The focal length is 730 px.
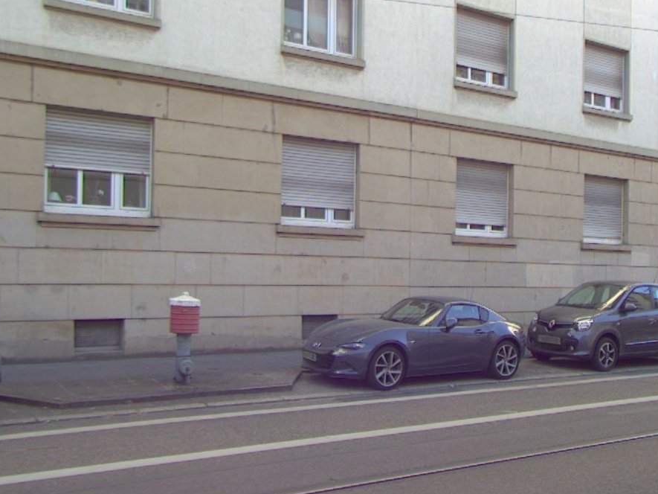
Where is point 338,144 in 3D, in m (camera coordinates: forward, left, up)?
(14.64, -0.21, 1.95)

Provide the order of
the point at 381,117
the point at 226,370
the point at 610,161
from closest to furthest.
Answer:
the point at 226,370, the point at 381,117, the point at 610,161

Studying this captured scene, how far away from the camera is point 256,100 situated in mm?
13585

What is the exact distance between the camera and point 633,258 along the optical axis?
62.3 ft

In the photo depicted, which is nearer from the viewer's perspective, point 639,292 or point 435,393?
point 435,393

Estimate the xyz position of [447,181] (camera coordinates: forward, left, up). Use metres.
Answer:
(15.77, -2.59, 1.35)

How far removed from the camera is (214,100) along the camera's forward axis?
1316cm

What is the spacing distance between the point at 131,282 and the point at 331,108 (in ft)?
16.5

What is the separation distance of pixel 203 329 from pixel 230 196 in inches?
91.8

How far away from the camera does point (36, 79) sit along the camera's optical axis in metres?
11.7

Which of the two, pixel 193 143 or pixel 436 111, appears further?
pixel 436 111

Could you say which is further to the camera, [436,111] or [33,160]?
[436,111]

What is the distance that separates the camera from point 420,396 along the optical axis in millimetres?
9187

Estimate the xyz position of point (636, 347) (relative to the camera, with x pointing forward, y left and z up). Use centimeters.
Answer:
(1334, -575, -179)

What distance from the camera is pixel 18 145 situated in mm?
11510

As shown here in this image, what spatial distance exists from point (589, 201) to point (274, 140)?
9018mm

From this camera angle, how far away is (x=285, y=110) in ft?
45.4

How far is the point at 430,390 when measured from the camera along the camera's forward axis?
31.1 ft

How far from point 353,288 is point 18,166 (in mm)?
6378

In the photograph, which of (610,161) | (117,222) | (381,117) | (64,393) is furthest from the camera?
(610,161)

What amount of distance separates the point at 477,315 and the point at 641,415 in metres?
3.89

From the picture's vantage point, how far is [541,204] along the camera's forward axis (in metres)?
17.3

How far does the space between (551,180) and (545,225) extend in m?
1.09
